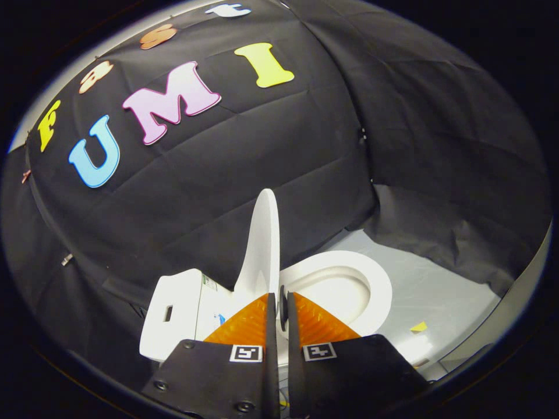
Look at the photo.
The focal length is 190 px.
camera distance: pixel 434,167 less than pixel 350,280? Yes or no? no
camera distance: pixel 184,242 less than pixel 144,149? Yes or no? no
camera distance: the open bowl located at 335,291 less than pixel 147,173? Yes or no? yes
